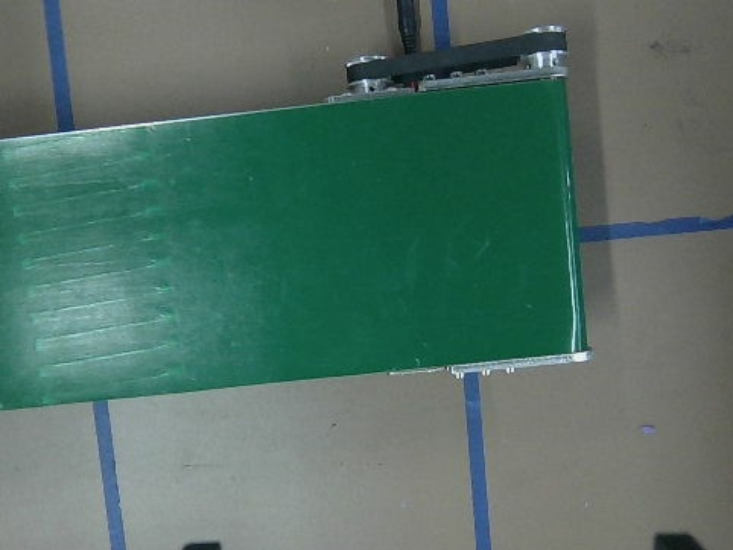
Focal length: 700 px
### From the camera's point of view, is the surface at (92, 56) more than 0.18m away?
Yep

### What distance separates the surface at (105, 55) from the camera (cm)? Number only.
45

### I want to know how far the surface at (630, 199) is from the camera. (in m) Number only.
0.45

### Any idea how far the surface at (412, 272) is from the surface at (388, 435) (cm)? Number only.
13

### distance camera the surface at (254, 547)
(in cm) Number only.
47

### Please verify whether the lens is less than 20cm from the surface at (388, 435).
Nope

